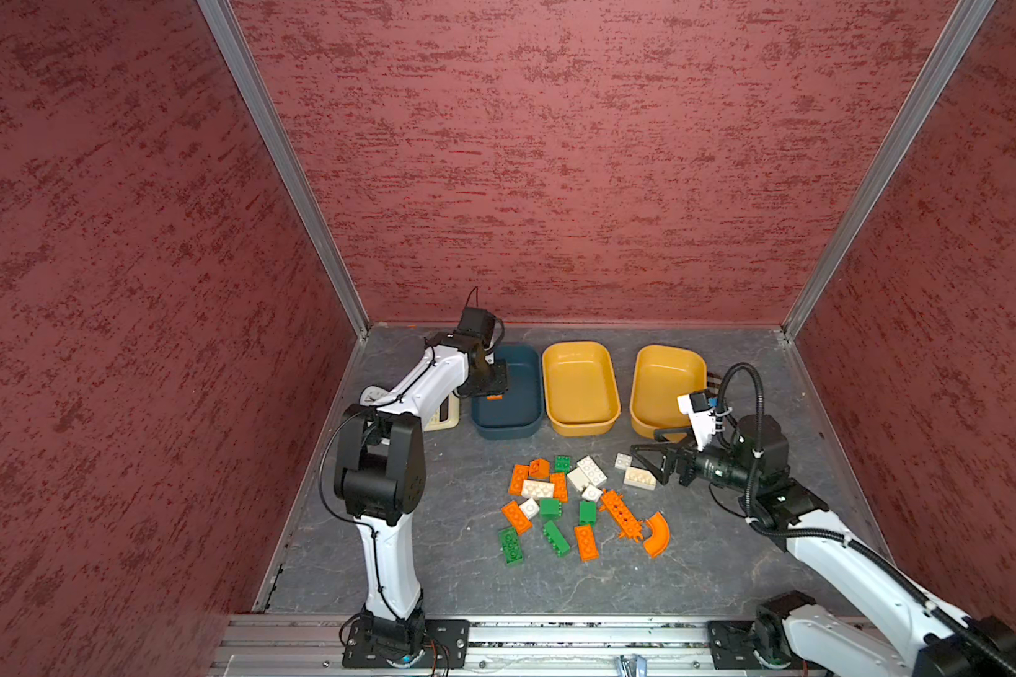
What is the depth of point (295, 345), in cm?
96.5
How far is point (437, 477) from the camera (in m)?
0.956
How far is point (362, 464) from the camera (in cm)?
54.5
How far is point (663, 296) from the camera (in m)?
1.207
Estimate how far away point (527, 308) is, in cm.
125.1
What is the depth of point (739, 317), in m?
1.270
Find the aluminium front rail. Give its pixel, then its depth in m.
(266, 642), 0.763 m
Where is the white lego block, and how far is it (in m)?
(577, 475), 0.944 m
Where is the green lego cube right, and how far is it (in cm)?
(587, 511), 87.9 cm
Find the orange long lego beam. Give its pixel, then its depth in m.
(613, 504), 0.904 m
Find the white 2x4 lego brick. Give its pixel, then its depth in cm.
(587, 471), 94.8 cm
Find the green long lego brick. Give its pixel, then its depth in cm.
(556, 539), 84.6 cm
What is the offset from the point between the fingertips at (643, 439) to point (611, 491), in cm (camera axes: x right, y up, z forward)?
-4.0, -12.7, 13.2
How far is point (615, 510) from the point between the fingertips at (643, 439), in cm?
19.4
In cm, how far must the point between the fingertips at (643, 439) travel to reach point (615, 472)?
19.9
